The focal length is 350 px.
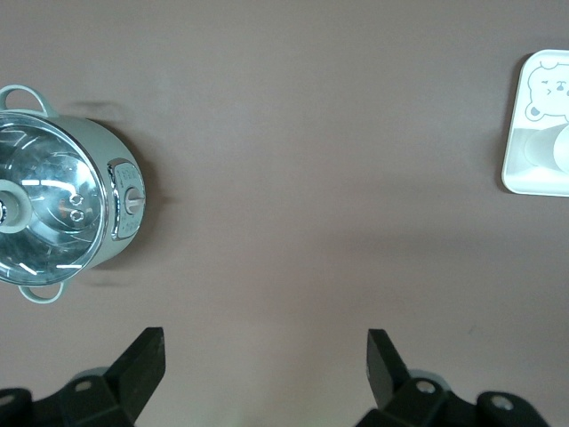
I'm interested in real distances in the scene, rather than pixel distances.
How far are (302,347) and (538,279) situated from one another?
1.427 feet

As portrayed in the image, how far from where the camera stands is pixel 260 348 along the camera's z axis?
0.647 metres

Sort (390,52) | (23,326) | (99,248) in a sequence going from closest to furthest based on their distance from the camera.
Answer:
(99,248)
(390,52)
(23,326)

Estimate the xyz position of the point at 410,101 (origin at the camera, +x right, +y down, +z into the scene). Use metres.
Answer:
(0.198, -0.186, 0.551)

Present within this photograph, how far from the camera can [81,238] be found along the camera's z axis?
1.783 feet

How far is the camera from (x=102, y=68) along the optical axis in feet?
1.840

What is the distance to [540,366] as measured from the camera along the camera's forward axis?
630 millimetres

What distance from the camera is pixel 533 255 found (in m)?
0.591

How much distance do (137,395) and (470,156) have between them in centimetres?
59.0

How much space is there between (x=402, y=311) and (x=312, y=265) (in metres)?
0.184

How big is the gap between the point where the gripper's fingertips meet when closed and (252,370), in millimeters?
547

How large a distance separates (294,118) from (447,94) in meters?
0.247

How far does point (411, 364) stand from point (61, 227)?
25.67 inches

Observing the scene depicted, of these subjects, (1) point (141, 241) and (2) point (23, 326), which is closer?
(1) point (141, 241)

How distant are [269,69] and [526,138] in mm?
428

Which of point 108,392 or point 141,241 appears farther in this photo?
point 141,241

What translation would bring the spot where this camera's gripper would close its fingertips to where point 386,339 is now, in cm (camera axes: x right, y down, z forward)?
(5.0, -1.3, -2.6)

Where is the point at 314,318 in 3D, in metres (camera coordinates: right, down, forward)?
(0.049, 0.186, 0.631)

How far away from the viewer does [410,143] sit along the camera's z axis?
564 millimetres

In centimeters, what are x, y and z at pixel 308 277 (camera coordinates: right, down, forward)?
(3.9, 10.6, 61.6)

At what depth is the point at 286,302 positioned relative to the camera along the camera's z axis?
0.627 m

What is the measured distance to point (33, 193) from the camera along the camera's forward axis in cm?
53.7

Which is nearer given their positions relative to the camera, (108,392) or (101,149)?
(108,392)

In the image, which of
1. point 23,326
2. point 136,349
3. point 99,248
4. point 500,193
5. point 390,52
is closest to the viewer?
point 136,349

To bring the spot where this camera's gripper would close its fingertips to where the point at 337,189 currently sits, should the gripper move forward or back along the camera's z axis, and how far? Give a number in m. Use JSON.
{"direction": "forward", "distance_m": 0.419}

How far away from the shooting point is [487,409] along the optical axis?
0.094m

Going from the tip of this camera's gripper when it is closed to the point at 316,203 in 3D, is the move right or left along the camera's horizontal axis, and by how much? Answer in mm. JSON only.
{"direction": "right", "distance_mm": 61}
